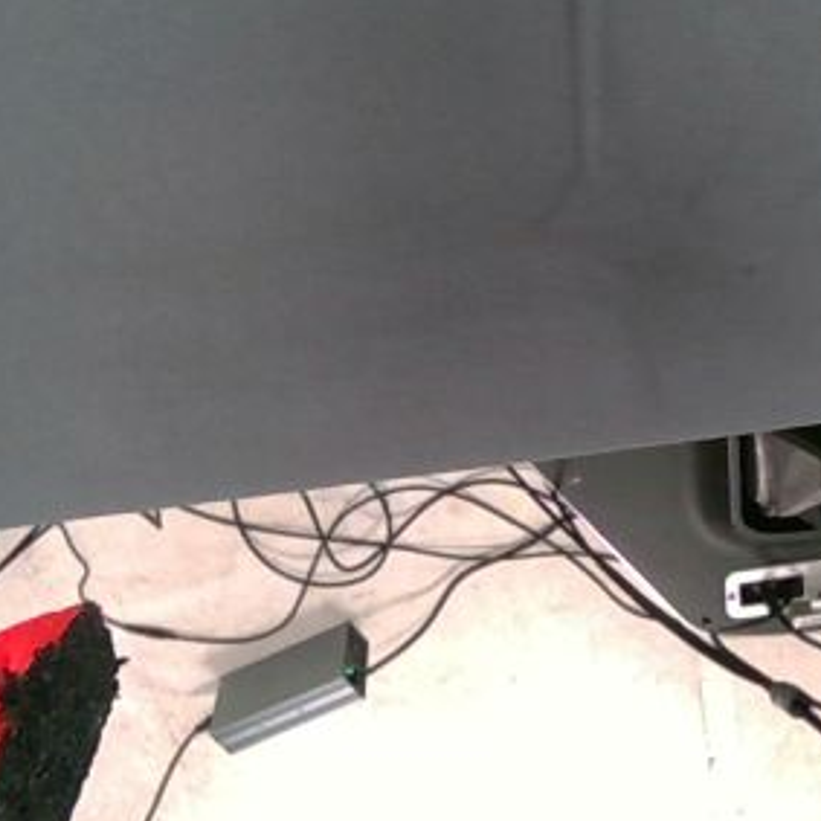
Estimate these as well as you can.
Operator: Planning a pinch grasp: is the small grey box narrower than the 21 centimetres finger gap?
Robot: Yes.
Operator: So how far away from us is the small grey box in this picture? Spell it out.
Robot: One hundred thirty-eight centimetres.
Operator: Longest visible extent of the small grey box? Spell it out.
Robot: Twenty-one centimetres.
